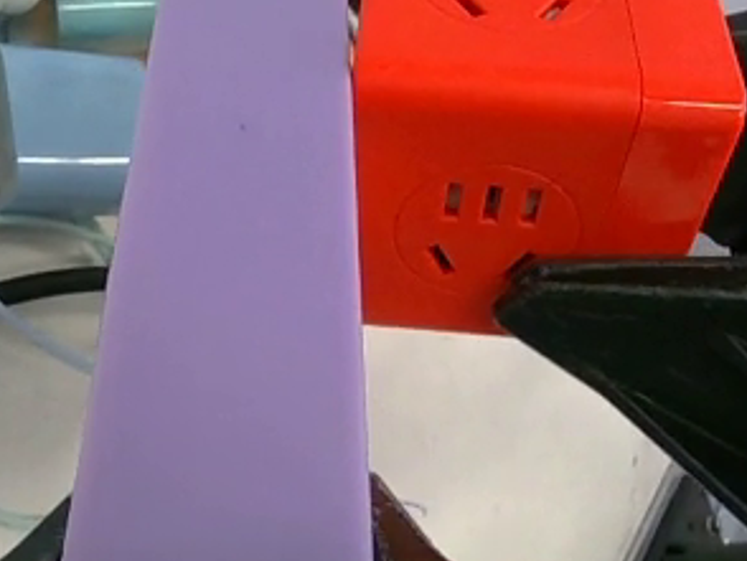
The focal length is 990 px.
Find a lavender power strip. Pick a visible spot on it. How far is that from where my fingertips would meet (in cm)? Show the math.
Where the fingertips would meet: pixel (238, 487), depth ≈ 14.8 cm
Lavender power strip: pixel (227, 290), depth ≈ 12.0 cm
Ahead = object depth − fingertip depth = 12.0 − 14.8 = -2.8 cm
Right of the fingertips ≈ 0.0 cm
Down from the fingertips ≈ -2.8 cm
Straight-line distance = √(ahead² + right² + down²) = √((-2.8)² + 0.0² + (-2.8)²) = 4.0 cm
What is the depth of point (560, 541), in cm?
50.0
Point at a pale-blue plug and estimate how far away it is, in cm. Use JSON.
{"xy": [49, 125], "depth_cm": 24.8}
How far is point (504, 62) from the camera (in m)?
0.15
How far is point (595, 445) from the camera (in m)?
0.56
